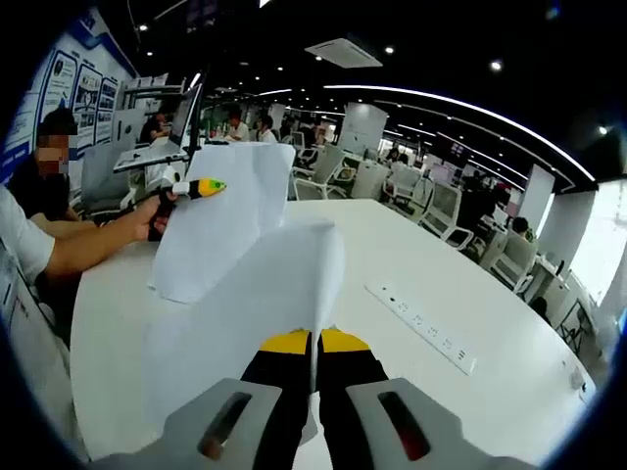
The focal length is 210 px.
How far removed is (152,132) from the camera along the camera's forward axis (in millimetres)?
2166

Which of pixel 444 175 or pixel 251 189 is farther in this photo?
pixel 444 175

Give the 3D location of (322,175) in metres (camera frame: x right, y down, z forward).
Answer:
(0.092, -0.632, 2.040)

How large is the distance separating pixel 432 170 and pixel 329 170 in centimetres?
159.3

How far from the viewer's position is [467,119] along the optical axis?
10.811ft

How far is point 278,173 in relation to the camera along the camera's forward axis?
0.367 meters

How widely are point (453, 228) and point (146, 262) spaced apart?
2174 millimetres

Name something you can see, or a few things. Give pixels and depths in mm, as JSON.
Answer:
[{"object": "table", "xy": [460, 294], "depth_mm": 461}, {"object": "long power strip", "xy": [422, 328], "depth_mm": 333}]

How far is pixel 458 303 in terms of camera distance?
0.424 metres

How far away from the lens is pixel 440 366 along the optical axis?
0.253 metres

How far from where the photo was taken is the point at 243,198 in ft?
1.141

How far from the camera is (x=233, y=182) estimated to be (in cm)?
35.4

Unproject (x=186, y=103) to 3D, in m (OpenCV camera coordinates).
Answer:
(-0.466, -0.493, 0.528)

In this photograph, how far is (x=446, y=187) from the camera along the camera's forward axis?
172.7cm

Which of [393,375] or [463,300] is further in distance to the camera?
[463,300]

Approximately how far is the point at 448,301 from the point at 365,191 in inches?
131.93

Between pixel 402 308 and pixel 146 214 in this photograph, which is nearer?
pixel 146 214

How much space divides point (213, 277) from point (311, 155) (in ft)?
13.949
